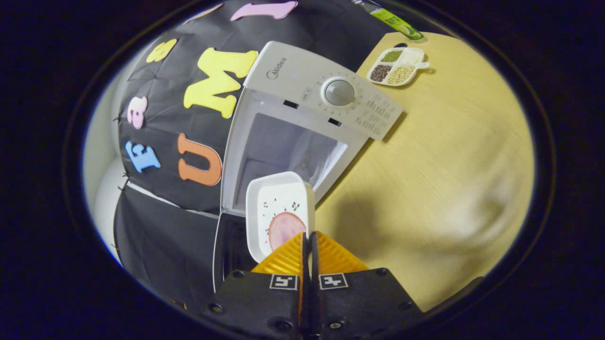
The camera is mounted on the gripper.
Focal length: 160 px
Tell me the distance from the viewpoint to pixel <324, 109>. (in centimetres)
It's 18.3 centimetres away.
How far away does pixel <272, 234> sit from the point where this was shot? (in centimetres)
Estimated at 18.7 centimetres.
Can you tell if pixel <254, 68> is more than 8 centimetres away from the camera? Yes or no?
Yes.
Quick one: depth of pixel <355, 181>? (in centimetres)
Pixel <355, 181> sits about 29.1 centimetres away.
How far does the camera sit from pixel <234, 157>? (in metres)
It's about 0.248 metres away.
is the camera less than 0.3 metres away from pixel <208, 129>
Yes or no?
No.
